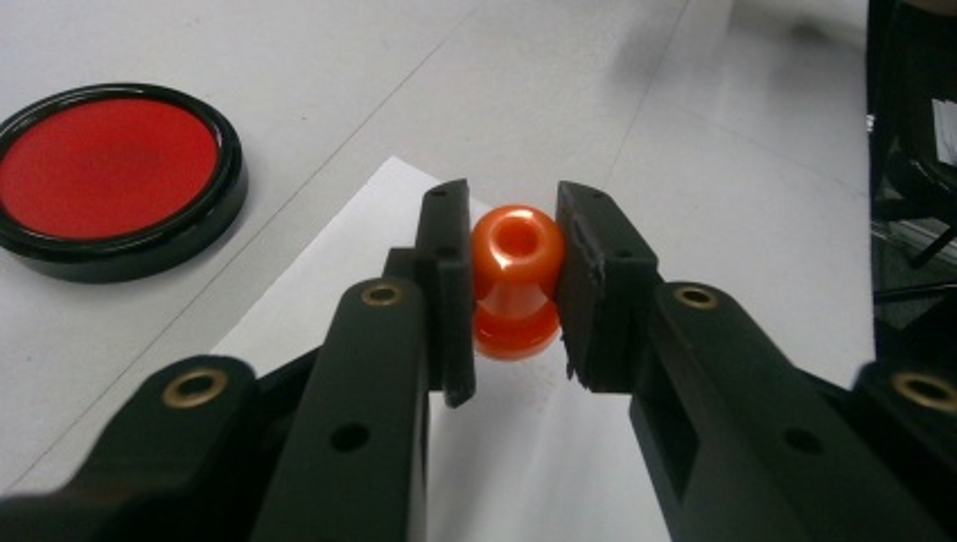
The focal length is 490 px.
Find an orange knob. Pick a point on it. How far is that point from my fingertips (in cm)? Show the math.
Where the fingertips would meet: at (500, 249), depth ≈ 10.8 cm
Orange knob: at (515, 235), depth ≈ 9.8 cm
Forward = object depth - fingertip depth = 9.8 - 10.8 = -1.0 cm
Right of the fingertips ≈ 0.3 cm
Down from the fingertips ≈ -0.2 cm
Straight-line distance = √(forward² + right² + down²) = √((-1.0)² + 0.3² + (-0.2)²) = 1.1 cm
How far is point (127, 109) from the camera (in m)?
0.154
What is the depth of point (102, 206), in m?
0.135
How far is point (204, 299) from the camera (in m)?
0.138
